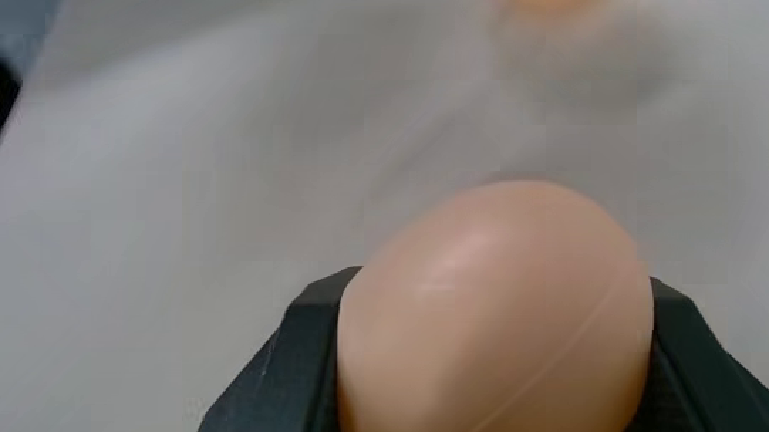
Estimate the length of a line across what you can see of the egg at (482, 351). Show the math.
Actual span ≈ 3.8 cm
Opposite edges: (337, 351), (648, 351)
Span in pixels = 648 - 337 = 311 px
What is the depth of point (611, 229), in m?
0.073
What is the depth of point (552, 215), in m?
0.070
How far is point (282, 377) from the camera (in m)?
0.064
